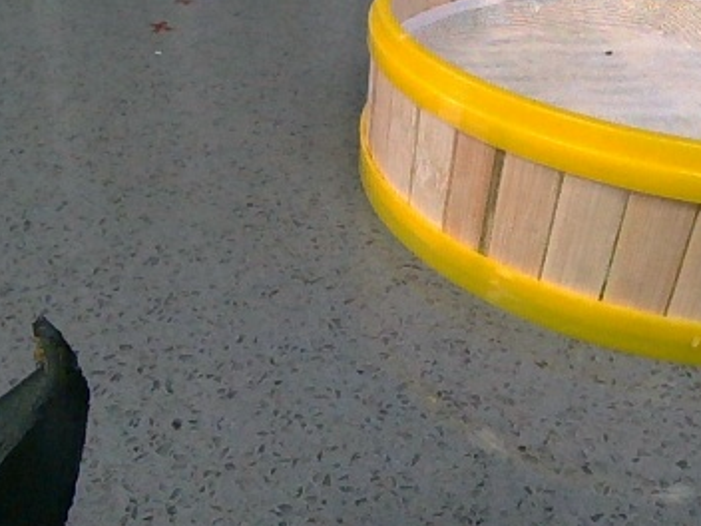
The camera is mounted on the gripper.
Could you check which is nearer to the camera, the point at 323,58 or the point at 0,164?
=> point at 0,164
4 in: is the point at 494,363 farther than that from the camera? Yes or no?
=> Yes.
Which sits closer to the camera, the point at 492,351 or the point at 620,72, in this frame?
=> point at 492,351
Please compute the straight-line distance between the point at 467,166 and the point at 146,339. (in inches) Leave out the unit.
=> 4.0
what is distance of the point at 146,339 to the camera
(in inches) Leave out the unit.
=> 8.7
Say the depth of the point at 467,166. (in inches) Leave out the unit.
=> 9.0
